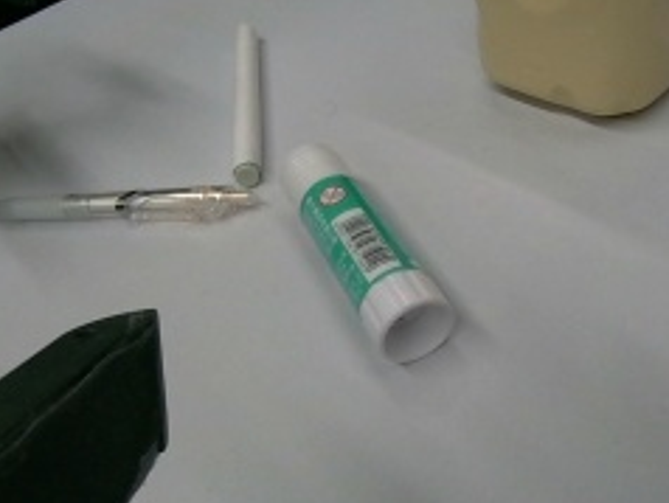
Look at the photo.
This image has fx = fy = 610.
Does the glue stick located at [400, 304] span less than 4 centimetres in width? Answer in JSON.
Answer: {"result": true}
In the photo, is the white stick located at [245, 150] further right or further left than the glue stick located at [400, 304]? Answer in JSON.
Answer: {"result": "left"}
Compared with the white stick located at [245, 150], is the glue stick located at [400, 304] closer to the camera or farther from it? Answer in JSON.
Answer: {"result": "closer"}
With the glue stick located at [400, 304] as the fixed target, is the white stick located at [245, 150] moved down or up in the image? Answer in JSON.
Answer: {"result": "down"}
